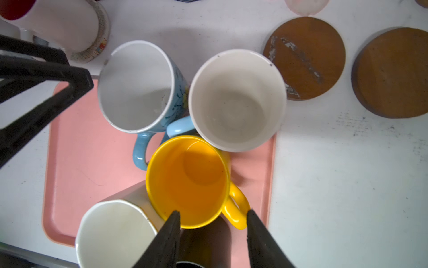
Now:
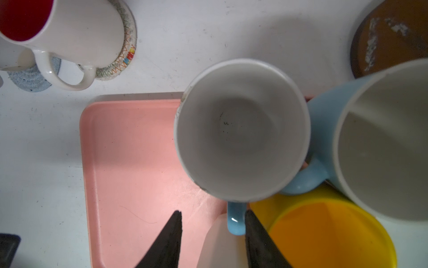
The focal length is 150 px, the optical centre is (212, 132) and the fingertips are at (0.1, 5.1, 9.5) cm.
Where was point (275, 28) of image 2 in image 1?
[210, 37]
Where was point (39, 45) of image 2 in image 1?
[24, 25]
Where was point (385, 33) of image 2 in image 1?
[281, 47]
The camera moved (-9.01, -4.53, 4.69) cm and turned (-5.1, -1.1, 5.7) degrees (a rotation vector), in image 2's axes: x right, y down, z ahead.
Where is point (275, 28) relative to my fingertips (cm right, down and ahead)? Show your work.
Match in image 1: (210, 37)
Lens distortion: small
With the camera's turn undone = (210, 37) rotated by (5.1, 1.1, -5.7) degrees = (202, 18)
Shift in x = 202 − 275 = -73 px
Pixels from centre = 202 − 212 = -10 px
Depth = (focal length × move right − pixels from centre × move ahead) / shift = (150 × (-9.01) − (-10) × 4.69) / (-73) = (-1351.5 − (-46.9)) / (-73) = -1304.6 / (-73) = 17.9 cm
Right of the camera ≈ 7.4 cm
Down from the camera ≈ -11.6 cm
Offset = (right, down, depth) − fingertips = (7.4, -11.6, 17.9) − (0.1, 5.1, 9.5) = (7.3, -16.7, 8.4) cm
Between the fingers? no
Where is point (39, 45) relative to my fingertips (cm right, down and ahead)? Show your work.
Match in image 1: (24, 25)
Lens distortion: small
With the camera's turn undone = (24, 25) rotated by (5.1, 1.1, -5.7) degrees = (9, 27)
Shift in x = 9 − 39 = -30 px
Pixels from centre = 9 − 212 = -203 px
Depth = (focal length × move right − pixels from centre × move ahead) / shift = (150 × (-9.01) − (-203) × 4.69) / (-30) = (-1351.5 − (-952.07)) / (-30) = -399.43 / (-30) = 13.3 cm
Right of the camera ≈ -15.4 cm
Down from the camera ≈ -7.2 cm
Offset = (right, down, depth) − fingertips = (-15.4, -7.2, 13.3) − (0.1, 5.1, 9.5) = (-15.5, -12.3, 3.8) cm
Between the fingers? no
